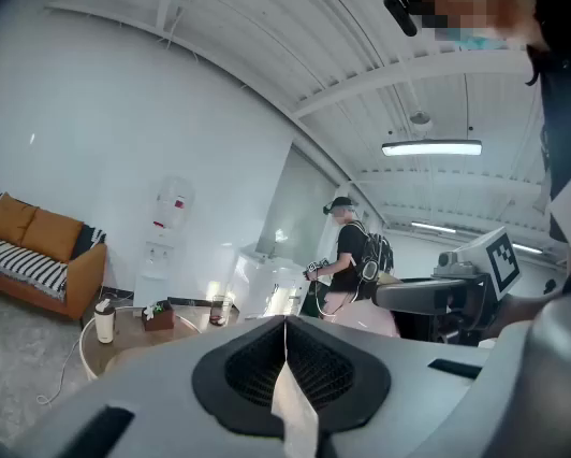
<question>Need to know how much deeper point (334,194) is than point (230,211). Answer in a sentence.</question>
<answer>Point (334,194) is farther by 1.57 metres.</answer>
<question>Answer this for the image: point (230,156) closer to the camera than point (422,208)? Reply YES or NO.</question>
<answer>YES.</answer>
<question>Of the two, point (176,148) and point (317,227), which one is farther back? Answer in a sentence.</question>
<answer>It's point (317,227).</answer>
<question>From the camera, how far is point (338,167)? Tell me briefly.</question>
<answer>Depth: 3.11 metres.</answer>
